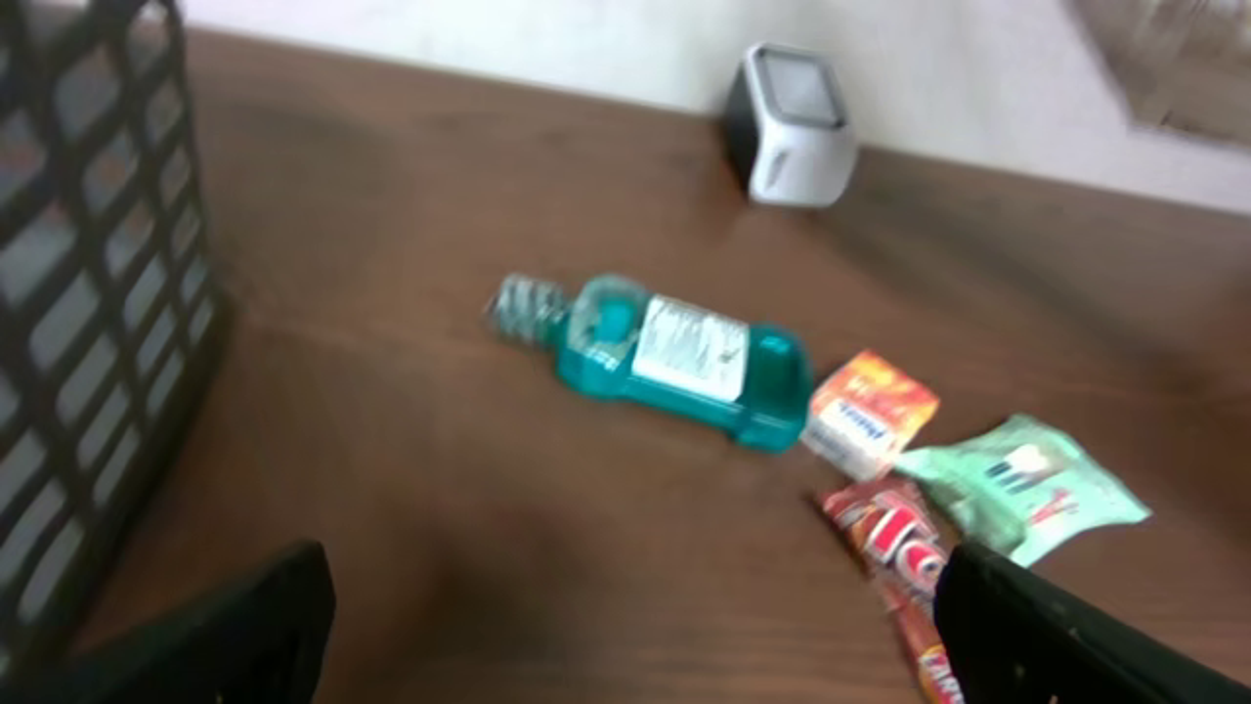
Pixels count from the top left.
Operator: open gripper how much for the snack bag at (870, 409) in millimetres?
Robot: 53 millimetres
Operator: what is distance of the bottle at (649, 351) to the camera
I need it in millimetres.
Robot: 330 millimetres
